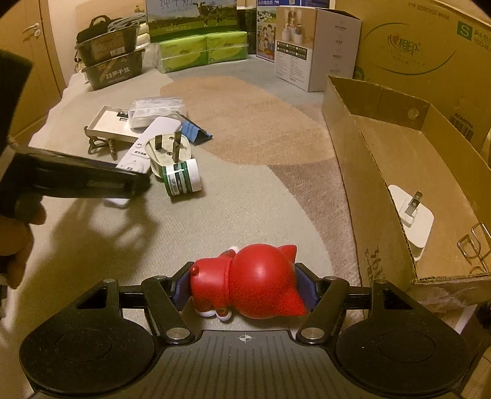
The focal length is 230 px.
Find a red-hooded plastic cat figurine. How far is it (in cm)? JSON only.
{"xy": [254, 280], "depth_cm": 10.5}
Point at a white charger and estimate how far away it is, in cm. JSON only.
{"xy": [416, 218], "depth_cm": 15.4}
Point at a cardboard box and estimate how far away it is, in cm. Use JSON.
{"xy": [399, 44], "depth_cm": 26.6}
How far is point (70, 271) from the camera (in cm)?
15.8
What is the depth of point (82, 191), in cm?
11.7
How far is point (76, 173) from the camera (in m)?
0.109
